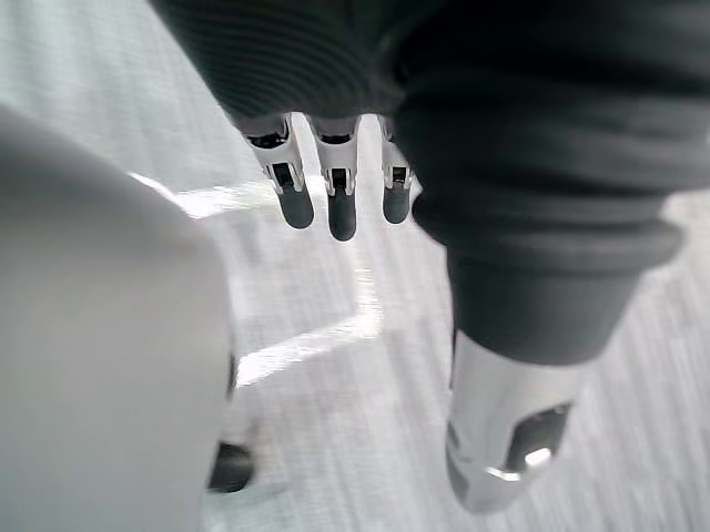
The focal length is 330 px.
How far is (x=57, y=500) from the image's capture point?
5.15 inches

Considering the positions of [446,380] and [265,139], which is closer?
[265,139]

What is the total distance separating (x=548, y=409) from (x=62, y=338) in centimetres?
19.3

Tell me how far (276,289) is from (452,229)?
495 mm

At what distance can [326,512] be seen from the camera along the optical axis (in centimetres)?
53.5

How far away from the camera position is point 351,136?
129mm

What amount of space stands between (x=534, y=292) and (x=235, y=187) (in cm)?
52.8

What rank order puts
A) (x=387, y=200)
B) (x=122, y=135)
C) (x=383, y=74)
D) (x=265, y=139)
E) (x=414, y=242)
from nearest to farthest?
(x=383, y=74)
(x=265, y=139)
(x=387, y=200)
(x=122, y=135)
(x=414, y=242)

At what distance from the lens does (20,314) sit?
136 mm

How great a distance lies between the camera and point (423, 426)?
61.3 centimetres

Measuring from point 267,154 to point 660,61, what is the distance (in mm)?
113

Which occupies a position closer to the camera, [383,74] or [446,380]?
[383,74]

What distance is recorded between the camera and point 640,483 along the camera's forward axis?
2.832 feet

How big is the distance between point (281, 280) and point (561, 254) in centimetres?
50.7

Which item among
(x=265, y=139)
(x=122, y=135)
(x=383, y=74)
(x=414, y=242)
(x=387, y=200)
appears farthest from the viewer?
(x=414, y=242)

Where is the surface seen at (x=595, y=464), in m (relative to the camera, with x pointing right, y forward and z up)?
(0.555, 0.805, -0.462)

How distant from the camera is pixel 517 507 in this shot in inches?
27.49

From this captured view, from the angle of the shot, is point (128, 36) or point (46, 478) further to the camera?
point (128, 36)

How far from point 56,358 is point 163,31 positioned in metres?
0.56

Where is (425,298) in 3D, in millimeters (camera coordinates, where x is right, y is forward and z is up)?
(115, 635, -46)

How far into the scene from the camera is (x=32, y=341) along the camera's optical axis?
0.448 ft

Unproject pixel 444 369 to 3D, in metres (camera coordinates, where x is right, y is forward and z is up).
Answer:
(0.151, 0.639, -0.183)

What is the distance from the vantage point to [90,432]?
0.15 meters
